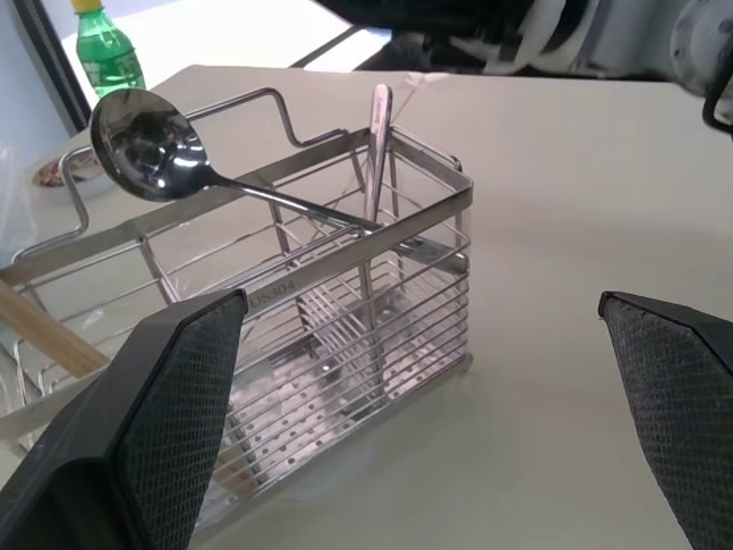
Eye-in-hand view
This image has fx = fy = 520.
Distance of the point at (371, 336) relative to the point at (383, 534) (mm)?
Estimated: 95 millimetres.
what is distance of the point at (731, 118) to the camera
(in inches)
Around 9.1 inches.
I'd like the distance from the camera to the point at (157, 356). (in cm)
I'd say 6.9 centimetres.
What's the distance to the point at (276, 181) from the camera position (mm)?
It's 273 millimetres away.
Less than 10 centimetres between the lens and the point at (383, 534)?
No
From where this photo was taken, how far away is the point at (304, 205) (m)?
About 0.250 metres.
